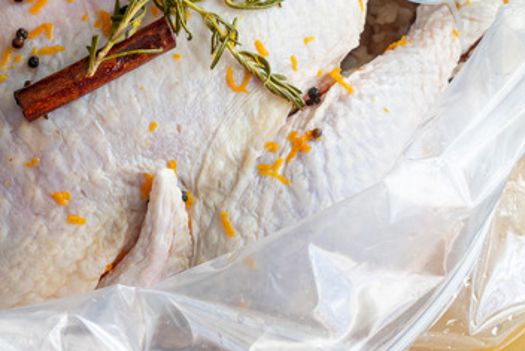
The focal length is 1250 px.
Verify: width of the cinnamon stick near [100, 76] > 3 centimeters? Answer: no
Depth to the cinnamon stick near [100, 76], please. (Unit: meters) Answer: It's about 0.61 meters away.
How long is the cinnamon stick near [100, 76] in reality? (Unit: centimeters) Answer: Looks like 8 centimeters.
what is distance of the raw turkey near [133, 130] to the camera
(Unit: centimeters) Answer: Roughly 62 centimeters from the viewpoint.
